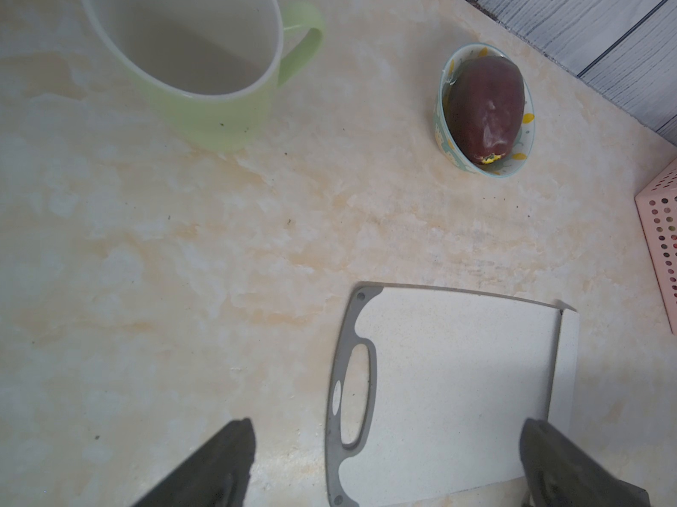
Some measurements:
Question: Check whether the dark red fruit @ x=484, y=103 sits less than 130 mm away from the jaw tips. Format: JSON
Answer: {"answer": false}

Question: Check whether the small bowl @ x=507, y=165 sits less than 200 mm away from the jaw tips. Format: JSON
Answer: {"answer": false}

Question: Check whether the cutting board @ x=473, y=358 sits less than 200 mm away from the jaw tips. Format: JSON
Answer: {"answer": false}

